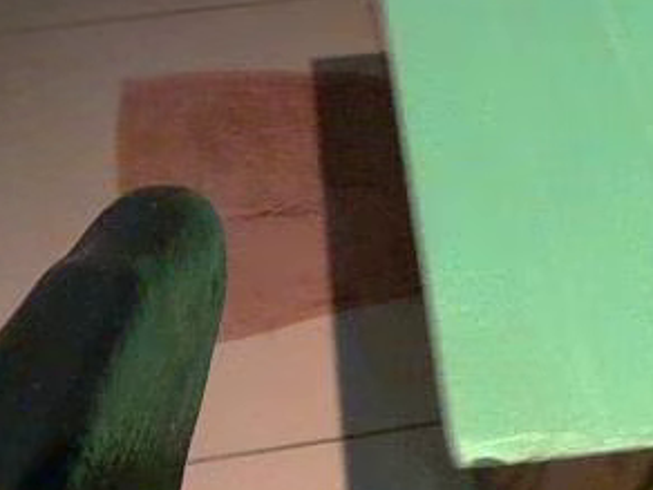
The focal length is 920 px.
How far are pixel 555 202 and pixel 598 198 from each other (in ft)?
0.05

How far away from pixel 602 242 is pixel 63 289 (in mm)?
251

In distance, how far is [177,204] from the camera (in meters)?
0.10

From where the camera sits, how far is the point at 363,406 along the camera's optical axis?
85.5cm

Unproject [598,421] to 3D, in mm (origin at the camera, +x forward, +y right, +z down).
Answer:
(266, 80, 52)

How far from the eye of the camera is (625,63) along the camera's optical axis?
0.34 m

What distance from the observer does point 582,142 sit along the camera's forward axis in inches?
12.73

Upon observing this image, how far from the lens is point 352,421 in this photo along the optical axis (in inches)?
33.45

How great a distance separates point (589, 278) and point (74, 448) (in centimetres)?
25.2

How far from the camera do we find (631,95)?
0.33 meters

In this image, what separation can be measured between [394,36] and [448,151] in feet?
0.19

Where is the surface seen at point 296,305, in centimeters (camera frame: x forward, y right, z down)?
(90.1, -2.7, 5.7)

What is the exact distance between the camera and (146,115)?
1.02 m

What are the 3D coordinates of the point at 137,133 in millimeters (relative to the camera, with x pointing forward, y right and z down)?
(1006, -204, -124)

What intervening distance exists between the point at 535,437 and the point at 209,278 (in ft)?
0.62

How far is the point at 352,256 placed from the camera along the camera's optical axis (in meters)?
0.92

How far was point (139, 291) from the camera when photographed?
0.08 metres
